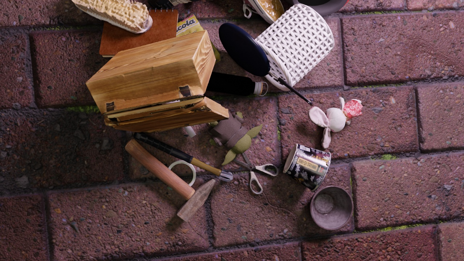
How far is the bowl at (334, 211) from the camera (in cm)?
109.8
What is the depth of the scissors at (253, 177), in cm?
109.8
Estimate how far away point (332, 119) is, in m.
1.052
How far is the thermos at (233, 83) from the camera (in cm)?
106.2
